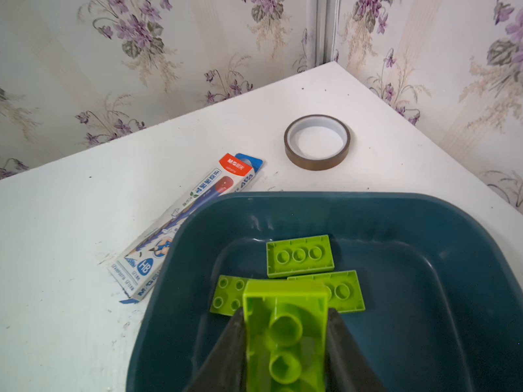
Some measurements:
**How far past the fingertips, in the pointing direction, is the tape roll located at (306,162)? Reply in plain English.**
Something like 21 cm.

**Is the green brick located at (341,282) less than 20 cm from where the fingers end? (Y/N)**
Y

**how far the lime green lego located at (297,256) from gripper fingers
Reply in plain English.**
About 12 cm from the lime green lego located at (297,256).

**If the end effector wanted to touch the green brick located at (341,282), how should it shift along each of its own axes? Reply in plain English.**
In the gripper's own frame, the offset from the fingertips to the green brick located at (341,282) is 5 cm right, 7 cm down and 8 cm forward.

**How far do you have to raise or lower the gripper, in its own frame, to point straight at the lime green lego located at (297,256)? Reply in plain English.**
In the gripper frame, the vertical correction needed to align with the lime green lego located at (297,256) is 6 cm down.

